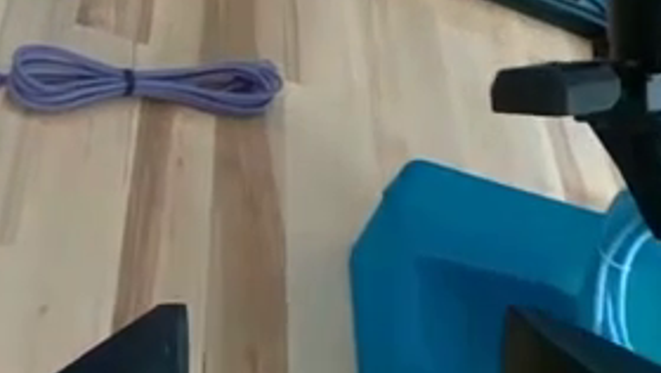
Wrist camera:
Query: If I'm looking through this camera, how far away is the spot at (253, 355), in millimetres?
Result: 368
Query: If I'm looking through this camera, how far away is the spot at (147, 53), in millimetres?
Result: 450
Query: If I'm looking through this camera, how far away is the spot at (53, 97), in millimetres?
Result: 389
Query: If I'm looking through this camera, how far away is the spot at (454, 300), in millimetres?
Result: 450
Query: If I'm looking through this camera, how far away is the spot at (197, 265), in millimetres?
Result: 382
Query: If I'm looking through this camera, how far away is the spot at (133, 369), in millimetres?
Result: 80
